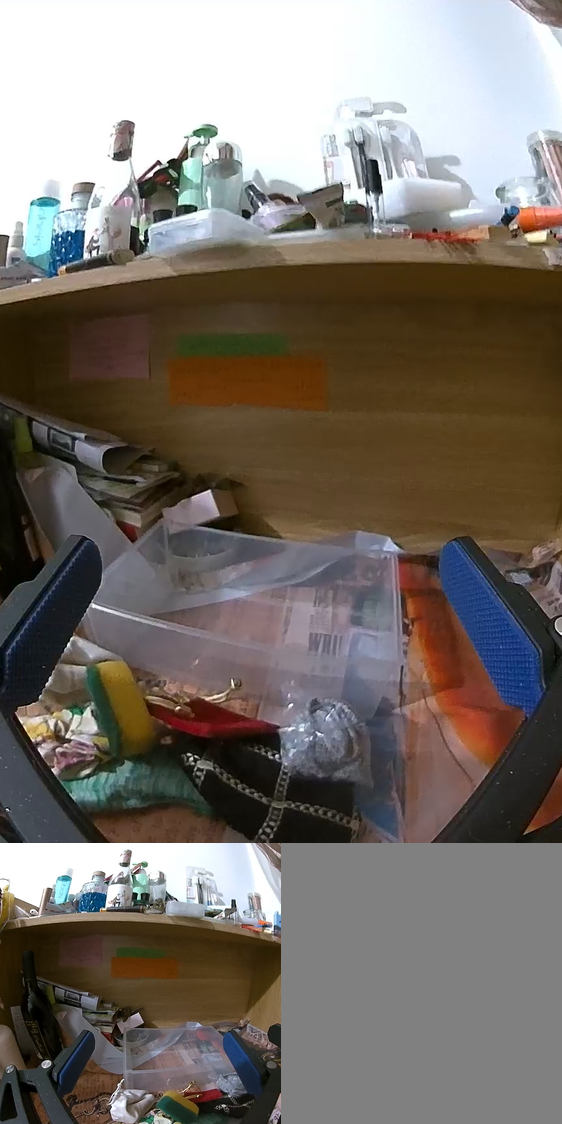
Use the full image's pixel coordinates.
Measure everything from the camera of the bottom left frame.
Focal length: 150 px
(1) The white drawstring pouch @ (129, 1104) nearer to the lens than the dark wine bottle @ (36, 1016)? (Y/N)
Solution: Y
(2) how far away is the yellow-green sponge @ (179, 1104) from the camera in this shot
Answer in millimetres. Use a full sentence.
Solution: In this image, the depth of the yellow-green sponge @ (179, 1104) is roughly 164 millimetres.
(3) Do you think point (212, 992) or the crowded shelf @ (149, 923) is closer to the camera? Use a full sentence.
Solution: Looking at point (212, 992) and the crowded shelf @ (149, 923), the camera sits closer to the crowded shelf @ (149, 923).
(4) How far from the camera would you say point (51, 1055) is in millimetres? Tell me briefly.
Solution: The depth at point (51, 1055) is 264 millimetres.
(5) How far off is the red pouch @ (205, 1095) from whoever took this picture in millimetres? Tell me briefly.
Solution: The depth of the red pouch @ (205, 1095) is 188 millimetres.
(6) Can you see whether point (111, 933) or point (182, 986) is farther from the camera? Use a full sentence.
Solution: Measured from the camera, the farther of point (111, 933) and point (182, 986) is point (182, 986).
